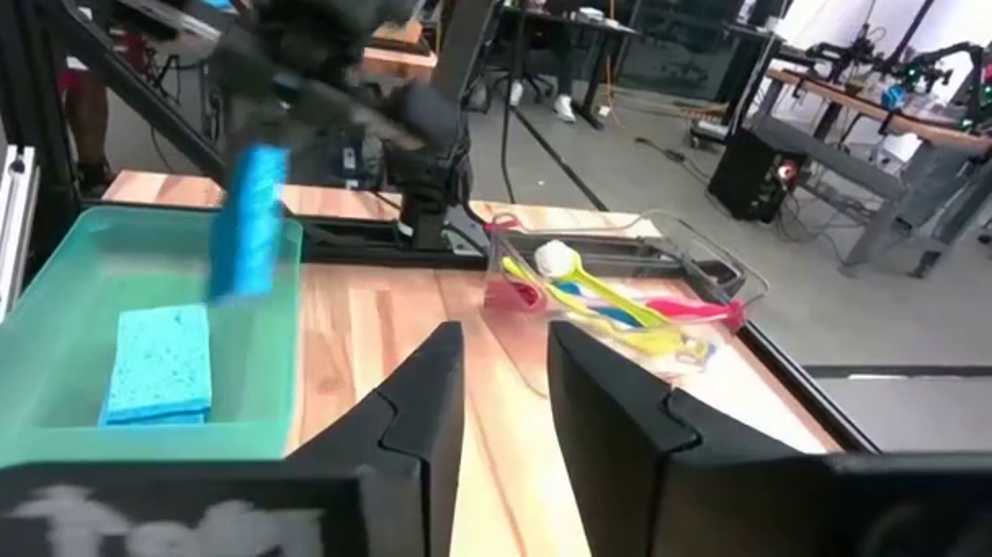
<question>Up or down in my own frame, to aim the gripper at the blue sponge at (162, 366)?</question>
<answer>Move the gripper down.</answer>
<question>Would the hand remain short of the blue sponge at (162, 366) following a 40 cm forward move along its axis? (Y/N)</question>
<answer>N</answer>
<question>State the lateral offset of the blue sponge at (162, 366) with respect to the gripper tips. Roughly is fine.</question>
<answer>Close to 9 in left.</answer>
